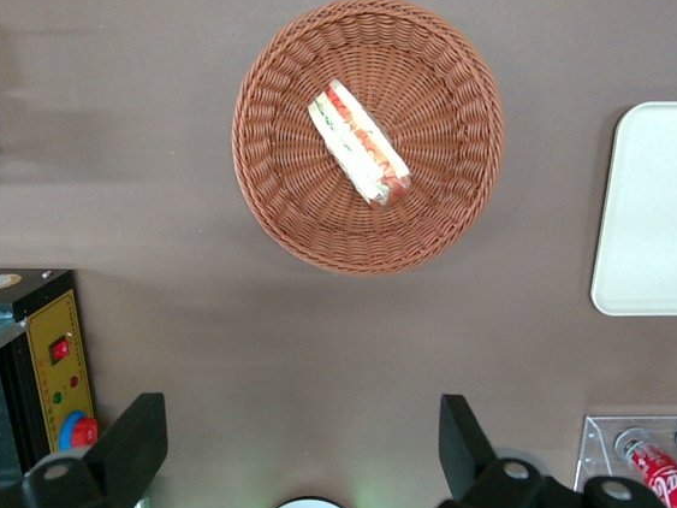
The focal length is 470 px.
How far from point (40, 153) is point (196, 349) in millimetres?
311

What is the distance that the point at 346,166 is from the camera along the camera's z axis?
18.57 inches

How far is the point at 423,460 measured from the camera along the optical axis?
0.683 meters

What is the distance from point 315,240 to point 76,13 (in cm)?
36.7

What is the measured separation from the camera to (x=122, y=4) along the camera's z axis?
513 millimetres

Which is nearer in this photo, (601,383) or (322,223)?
(322,223)

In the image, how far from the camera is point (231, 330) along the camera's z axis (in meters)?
0.627

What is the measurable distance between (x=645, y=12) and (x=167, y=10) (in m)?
0.529

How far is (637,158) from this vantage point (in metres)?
0.554

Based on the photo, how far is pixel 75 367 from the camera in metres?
0.605

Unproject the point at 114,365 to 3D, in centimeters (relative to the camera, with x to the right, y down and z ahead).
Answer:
(-30.8, 15.3, 64.3)

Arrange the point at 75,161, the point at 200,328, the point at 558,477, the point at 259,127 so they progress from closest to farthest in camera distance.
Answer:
the point at 259,127 → the point at 75,161 → the point at 200,328 → the point at 558,477

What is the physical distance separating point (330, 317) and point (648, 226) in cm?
41.9

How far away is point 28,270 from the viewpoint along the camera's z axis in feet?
1.939

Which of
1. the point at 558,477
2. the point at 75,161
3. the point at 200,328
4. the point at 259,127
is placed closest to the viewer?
the point at 259,127

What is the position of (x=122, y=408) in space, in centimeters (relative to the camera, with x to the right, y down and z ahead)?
(-30.8, 22.0, 66.3)

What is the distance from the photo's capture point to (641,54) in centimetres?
52.2

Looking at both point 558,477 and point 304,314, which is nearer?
point 304,314

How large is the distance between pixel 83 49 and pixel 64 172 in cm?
14.6

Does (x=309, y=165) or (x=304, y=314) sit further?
(x=304, y=314)

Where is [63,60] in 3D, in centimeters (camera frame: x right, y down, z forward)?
(-31.5, -22.1, 53.1)

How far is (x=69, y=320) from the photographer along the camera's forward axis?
589 millimetres

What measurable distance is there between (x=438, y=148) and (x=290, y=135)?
0.568ft
